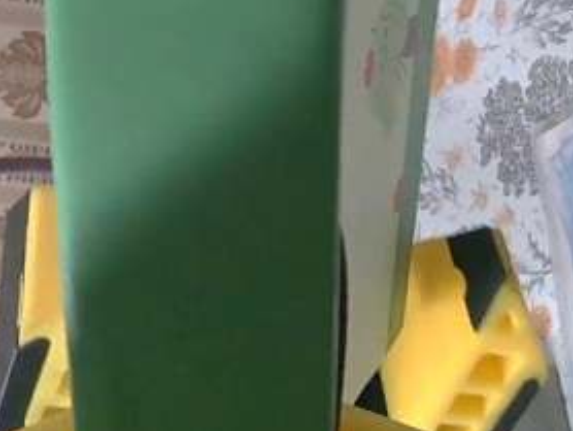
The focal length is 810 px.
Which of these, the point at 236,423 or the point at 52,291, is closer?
the point at 236,423

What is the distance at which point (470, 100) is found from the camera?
1.788ft

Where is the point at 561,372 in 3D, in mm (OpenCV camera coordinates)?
(139, 79, 440)

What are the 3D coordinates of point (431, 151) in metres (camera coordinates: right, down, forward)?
(0.103, -0.047, 0.591)

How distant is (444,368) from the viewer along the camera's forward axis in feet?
0.635

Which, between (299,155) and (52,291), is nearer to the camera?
(299,155)

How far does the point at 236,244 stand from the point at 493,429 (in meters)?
0.171

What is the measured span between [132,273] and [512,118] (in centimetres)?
47.6

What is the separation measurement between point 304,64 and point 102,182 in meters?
0.014

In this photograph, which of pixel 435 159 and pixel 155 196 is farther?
pixel 435 159

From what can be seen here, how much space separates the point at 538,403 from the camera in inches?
17.11

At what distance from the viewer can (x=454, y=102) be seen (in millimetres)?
566

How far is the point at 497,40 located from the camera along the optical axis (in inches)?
20.39

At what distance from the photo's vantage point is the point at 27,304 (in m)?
0.153

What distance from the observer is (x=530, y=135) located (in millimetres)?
479

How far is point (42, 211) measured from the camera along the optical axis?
0.160 m

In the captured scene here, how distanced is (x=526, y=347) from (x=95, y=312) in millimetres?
155

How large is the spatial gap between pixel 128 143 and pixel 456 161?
528 millimetres

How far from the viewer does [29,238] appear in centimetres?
15.8

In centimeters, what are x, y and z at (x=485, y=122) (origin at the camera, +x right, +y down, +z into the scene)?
(12.6, -6.0, 52.7)

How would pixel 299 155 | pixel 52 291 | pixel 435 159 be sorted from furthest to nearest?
pixel 435 159, pixel 52 291, pixel 299 155

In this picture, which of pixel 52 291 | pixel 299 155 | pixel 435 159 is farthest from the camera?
pixel 435 159
